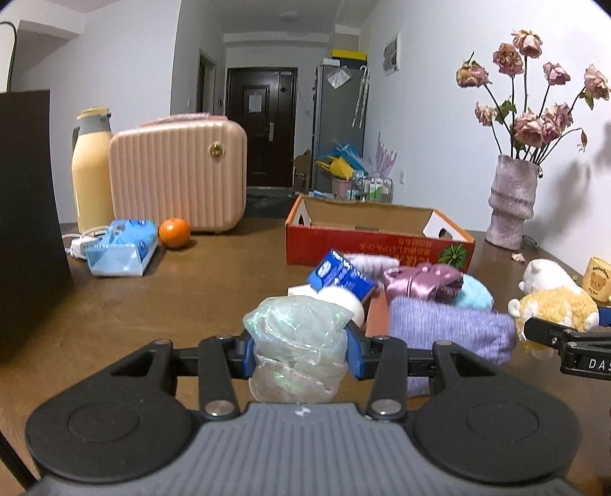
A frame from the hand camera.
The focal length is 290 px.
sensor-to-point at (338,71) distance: 264.1 cm
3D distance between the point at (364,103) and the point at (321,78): 55.9 cm
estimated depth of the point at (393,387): 6.9 cm
